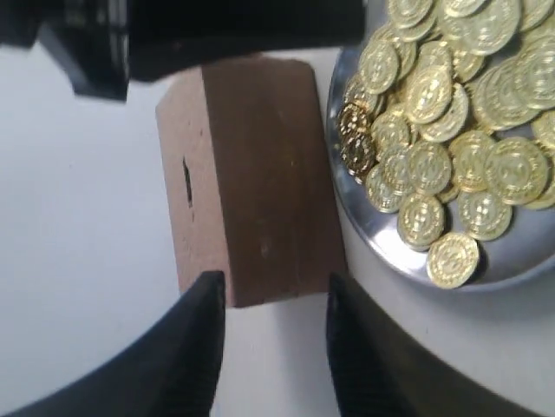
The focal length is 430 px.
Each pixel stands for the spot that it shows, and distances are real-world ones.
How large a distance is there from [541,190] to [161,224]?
0.576 metres

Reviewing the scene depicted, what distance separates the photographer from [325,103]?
0.367 meters

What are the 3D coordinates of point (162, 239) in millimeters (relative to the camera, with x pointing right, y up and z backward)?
(-181, -80, -685)

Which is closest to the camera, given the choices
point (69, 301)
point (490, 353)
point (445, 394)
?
point (445, 394)

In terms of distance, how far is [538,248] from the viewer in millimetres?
215

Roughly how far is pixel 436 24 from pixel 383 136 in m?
0.077

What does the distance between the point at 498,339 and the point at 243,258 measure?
16.6 centimetres

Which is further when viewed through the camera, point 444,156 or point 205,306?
point 444,156

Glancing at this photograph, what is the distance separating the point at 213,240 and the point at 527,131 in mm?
217

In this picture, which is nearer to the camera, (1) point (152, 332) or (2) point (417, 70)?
(1) point (152, 332)

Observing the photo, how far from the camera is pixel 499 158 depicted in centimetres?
22.9

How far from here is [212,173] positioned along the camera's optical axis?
318 millimetres

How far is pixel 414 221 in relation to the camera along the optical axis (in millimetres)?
281

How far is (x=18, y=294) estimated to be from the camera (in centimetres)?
56.6

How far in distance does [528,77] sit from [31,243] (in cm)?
61.0

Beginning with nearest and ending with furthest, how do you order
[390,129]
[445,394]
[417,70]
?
[445,394]
[417,70]
[390,129]

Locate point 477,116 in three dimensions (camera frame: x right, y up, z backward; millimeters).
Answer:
(113, 40, -241)

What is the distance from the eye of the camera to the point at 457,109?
247 mm

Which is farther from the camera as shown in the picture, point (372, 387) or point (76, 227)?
point (76, 227)

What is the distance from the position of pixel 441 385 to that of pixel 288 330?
397mm

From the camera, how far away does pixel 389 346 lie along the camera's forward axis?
80 millimetres

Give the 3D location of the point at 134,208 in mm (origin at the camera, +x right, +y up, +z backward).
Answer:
(-223, -31, -677)

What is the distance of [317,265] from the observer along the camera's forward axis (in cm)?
33.8
